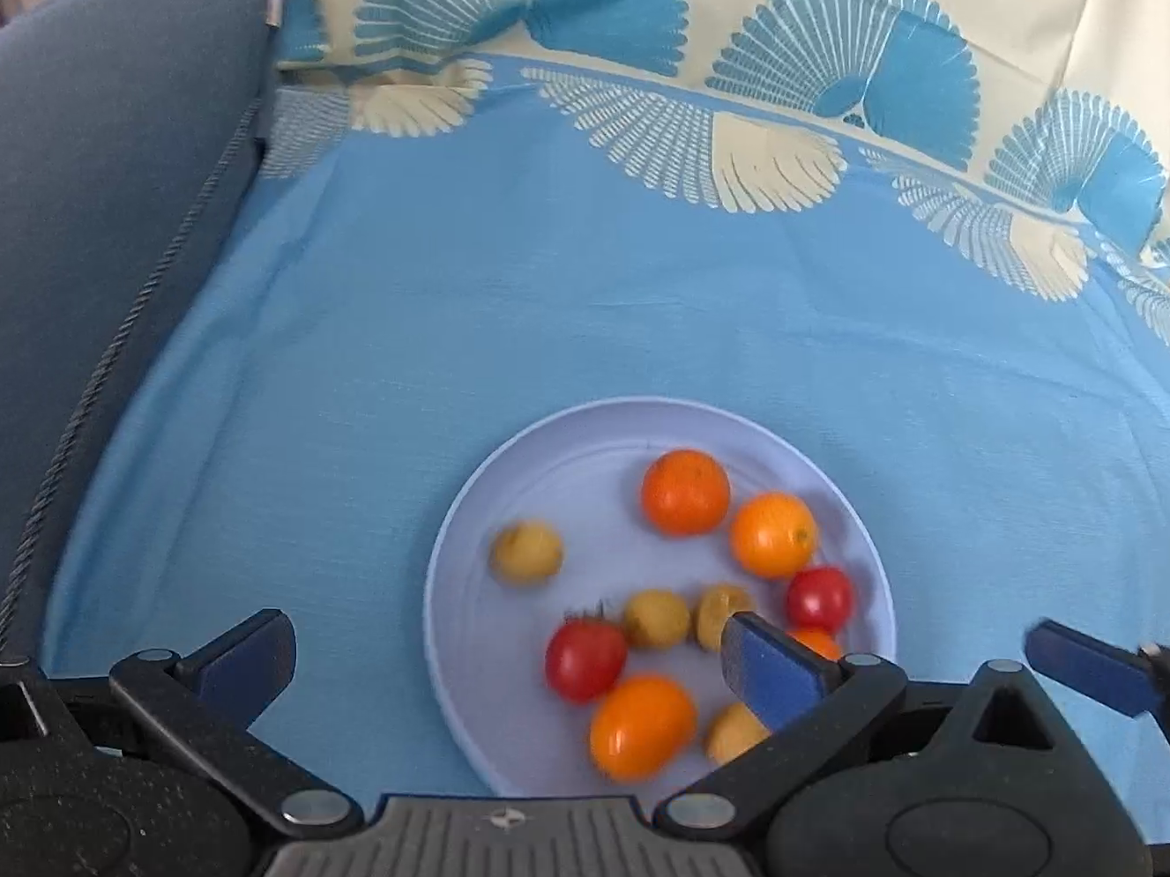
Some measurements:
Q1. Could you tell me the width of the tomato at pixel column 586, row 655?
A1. 1.1 inches.

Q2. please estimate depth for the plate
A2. 11.1 inches.

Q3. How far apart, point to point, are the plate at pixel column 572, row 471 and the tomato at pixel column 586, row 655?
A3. 3.3 inches.

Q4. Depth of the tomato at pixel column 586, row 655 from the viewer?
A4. 8.9 inches.

